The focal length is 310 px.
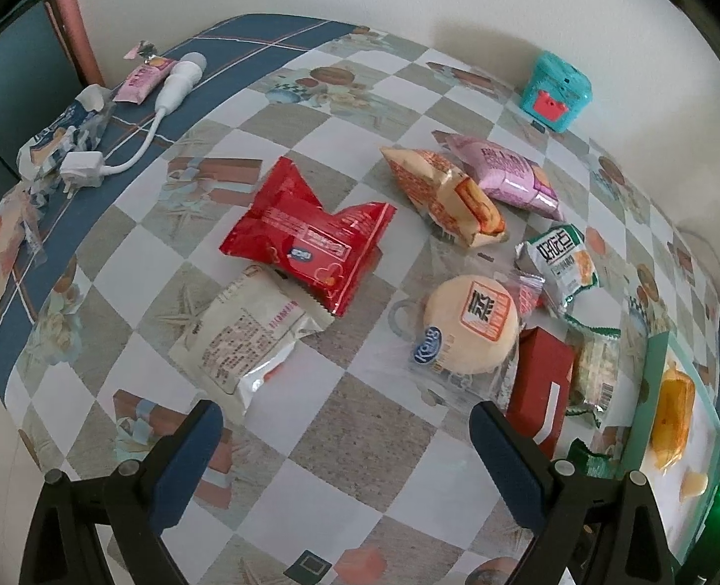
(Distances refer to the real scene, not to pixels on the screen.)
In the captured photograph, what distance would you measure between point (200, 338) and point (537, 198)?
0.26 meters

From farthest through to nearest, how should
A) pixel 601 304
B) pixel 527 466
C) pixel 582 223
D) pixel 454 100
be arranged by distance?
1. pixel 454 100
2. pixel 582 223
3. pixel 601 304
4. pixel 527 466

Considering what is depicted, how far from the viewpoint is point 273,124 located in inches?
9.52

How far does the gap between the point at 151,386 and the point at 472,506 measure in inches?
8.57

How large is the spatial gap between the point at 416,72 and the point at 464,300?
32.1cm

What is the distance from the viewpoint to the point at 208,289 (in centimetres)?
18.1

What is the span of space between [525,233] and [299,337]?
0.20 metres

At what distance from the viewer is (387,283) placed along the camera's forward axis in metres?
0.20

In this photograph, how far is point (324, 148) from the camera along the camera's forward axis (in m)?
0.23

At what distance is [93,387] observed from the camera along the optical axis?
145 millimetres

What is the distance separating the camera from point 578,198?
0.26 m

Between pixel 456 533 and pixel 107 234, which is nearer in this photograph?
pixel 456 533

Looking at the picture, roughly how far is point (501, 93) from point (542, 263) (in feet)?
0.94

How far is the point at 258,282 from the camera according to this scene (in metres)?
0.17

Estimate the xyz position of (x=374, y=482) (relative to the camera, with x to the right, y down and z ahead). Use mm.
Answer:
(9, 108, 150)

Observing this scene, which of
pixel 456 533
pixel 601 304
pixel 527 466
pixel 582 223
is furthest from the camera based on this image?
pixel 582 223

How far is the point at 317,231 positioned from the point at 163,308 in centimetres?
11.6

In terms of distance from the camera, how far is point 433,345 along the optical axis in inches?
5.57

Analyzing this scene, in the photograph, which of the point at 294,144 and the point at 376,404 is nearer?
the point at 376,404

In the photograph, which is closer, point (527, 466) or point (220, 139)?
point (527, 466)

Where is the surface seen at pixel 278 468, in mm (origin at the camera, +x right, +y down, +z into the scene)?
(-45, 98, 147)

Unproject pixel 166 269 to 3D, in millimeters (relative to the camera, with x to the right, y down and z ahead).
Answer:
(-135, -19, 183)

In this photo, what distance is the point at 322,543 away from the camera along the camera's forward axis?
131 mm
